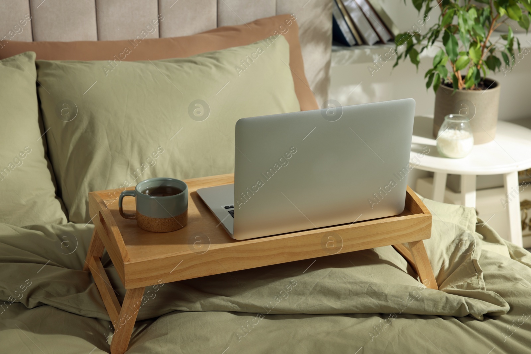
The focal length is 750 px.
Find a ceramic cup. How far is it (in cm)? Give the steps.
Location: (158, 205)
Edge pixels: (118, 202), (187, 207)
Apparent span = sqrt((187 - 118)^2 + (207 - 202)^2) = 69 px
Physical span ≈ 12.1 cm
Distance from the camera = focal length * physical span / apparent span = 750 * 12.1 / 69 = 131.5 cm
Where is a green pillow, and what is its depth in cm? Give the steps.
Location: (155, 114)
Edge pixels: (49, 144), (291, 78)
Apparent span = sqrt((291 - 49)^2 + (144 - 78)^2) = 251 px
Physical span ≈ 54.2 cm
Distance from the camera = focal length * physical span / apparent span = 750 * 54.2 / 251 = 162.0 cm
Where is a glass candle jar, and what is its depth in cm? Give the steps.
Location: (455, 137)
Edge pixels: (452, 158), (459, 114)
Apparent span = sqrt((459 - 452)^2 + (158 - 114)^2) = 45 px
Physical span ≈ 11.8 cm
Distance from the camera = focal length * physical span / apparent span = 750 * 11.8 / 45 = 196.7 cm
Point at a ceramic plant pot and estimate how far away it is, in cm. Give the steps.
Location: (470, 108)
Edge pixels: (435, 102), (497, 113)
Apparent span = sqrt((497 - 435)^2 + (113 - 102)^2) = 63 px
Physical span ≈ 17.5 cm
Distance from the camera = focal length * physical span / apparent span = 750 * 17.5 / 63 = 208.3 cm
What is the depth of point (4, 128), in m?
1.541
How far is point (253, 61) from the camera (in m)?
1.755
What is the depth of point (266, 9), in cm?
209.6
